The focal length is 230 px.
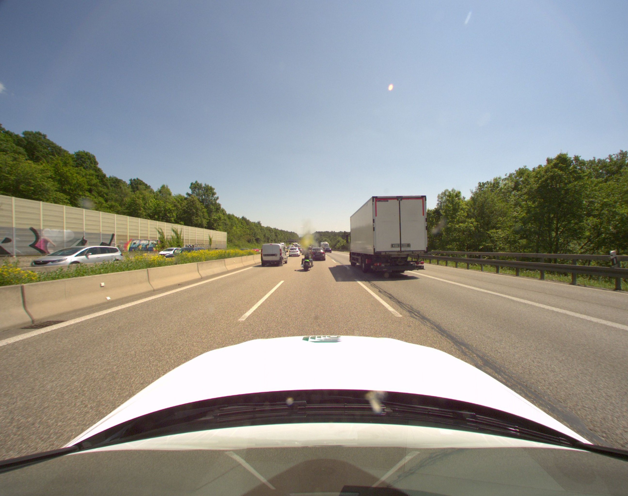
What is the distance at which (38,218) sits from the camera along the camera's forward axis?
2181 cm

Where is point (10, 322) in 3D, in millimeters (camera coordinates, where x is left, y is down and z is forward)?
(5993, 1461, 4576)

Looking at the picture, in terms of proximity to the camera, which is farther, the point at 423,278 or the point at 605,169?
the point at 605,169

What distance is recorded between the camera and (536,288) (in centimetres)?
829

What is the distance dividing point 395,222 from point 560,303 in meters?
6.05

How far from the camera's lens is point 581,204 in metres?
18.2

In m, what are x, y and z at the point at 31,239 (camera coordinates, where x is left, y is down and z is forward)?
(26.04, -0.63, 21.34)

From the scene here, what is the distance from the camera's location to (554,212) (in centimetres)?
1770

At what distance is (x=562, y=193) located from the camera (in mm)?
15859

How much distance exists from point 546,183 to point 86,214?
4334 centimetres

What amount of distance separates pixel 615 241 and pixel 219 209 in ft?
252

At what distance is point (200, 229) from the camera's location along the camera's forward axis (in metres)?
53.2

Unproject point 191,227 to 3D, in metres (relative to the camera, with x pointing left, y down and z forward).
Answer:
(30.56, -4.65, 56.46)

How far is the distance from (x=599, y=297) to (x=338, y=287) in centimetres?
759

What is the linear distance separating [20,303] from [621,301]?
14.2 m

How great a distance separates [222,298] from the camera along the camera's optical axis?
7296mm

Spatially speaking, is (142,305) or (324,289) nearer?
(142,305)

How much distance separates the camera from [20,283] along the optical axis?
5.23m

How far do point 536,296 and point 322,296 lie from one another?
20.9 ft

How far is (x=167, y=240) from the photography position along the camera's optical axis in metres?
41.1

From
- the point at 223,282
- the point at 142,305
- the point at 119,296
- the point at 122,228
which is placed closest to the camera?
the point at 142,305

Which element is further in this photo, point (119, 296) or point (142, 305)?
point (119, 296)

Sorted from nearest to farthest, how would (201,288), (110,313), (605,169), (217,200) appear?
(110,313), (201,288), (605,169), (217,200)
